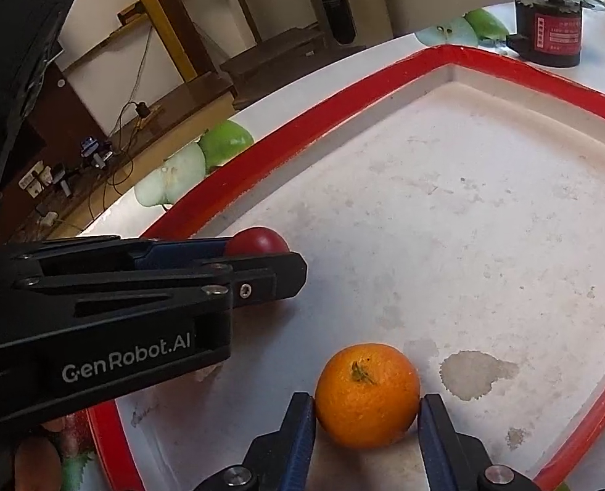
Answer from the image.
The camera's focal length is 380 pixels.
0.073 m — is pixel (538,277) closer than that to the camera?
no
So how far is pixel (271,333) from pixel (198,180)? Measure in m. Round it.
0.14
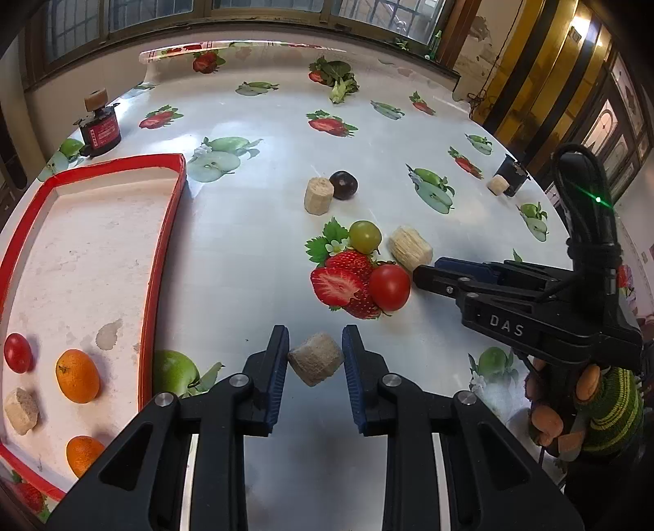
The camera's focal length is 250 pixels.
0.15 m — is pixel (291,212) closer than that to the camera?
no
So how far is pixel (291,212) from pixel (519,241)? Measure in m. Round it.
0.34
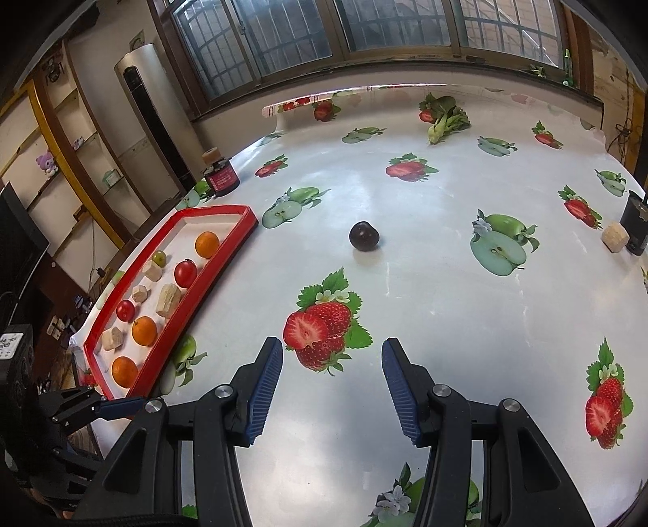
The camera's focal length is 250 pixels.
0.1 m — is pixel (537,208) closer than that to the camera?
no
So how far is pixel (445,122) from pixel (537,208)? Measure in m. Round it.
0.25
